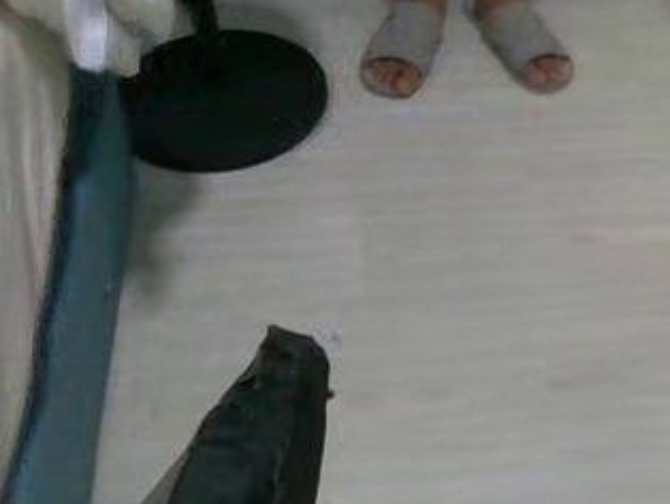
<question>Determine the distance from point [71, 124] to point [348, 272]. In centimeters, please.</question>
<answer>Approx. 37.1 cm.</answer>
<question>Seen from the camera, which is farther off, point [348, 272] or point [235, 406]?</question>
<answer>Point [348, 272].</answer>
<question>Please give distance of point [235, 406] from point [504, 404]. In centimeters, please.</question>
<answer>Approx. 90.6 cm.</answer>
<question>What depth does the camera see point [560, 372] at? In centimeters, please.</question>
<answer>Approx. 98.0 cm.</answer>
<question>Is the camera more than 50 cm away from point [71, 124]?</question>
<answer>Yep.</answer>
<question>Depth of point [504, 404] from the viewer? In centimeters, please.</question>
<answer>Approx. 95.5 cm.</answer>
